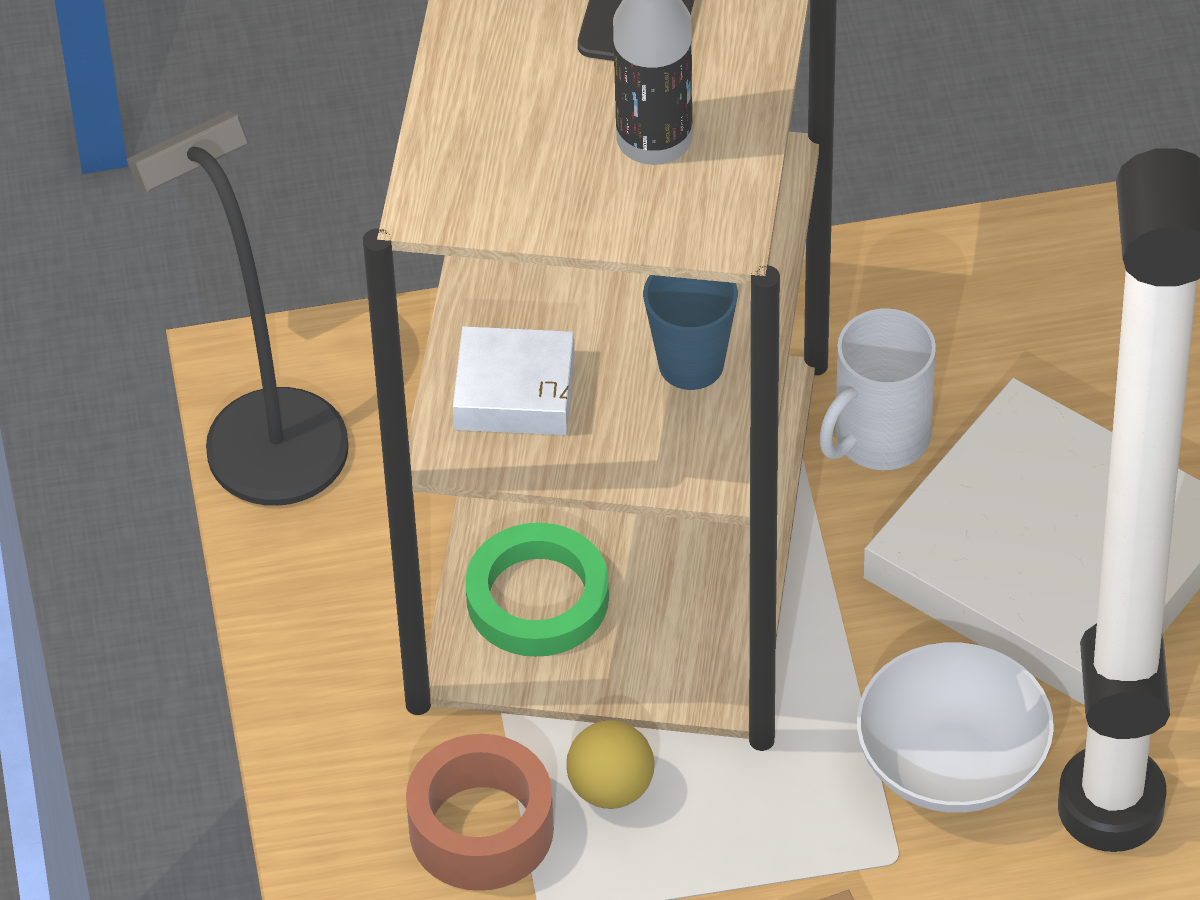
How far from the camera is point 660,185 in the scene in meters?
3.472

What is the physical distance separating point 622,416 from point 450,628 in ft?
1.015

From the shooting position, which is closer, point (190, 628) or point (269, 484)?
point (269, 484)

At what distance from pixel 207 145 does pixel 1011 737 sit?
2.509 feet

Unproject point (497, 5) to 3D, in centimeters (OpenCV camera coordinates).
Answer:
(-7.3, -31.5, 357.6)

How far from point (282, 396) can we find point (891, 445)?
19.36 inches

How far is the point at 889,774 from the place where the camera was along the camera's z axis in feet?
12.561

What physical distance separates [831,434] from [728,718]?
0.251 metres

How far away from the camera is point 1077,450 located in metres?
3.982

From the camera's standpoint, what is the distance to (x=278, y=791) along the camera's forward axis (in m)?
3.853

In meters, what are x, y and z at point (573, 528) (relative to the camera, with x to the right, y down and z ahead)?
(-0.021, 0.062, 3.983)

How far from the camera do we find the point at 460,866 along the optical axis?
12.369ft

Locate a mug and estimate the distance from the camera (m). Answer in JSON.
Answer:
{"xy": [882, 391], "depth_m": 3.945}

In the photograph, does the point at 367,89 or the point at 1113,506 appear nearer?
the point at 1113,506

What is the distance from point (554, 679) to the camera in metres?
3.896

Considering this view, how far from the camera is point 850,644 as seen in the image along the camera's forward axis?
392.4 centimetres

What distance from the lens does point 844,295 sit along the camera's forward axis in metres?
4.135

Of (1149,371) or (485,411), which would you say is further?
(485,411)
